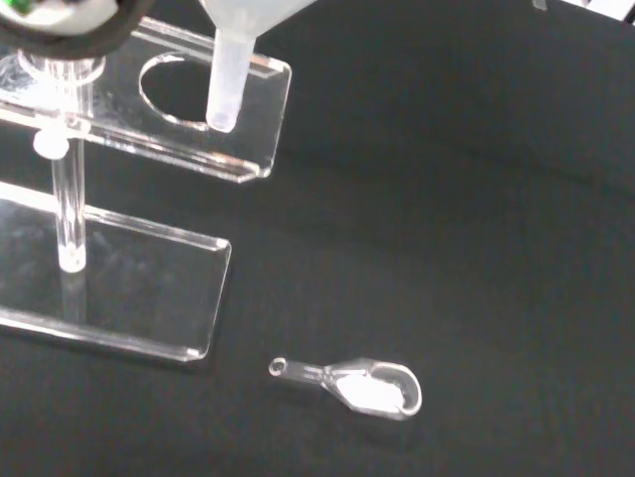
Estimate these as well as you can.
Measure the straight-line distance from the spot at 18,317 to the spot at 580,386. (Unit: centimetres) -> Roughly 41.1 cm.
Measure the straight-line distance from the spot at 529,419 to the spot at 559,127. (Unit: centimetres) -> Roughly 35.1 cm.
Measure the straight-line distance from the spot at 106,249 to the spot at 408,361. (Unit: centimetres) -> Roughly 23.1 cm.
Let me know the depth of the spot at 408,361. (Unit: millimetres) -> 455 mm from the camera.
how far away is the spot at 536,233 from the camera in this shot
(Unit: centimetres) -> Estimated at 57.0 cm.
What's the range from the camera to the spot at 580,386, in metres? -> Close to 0.488 m.
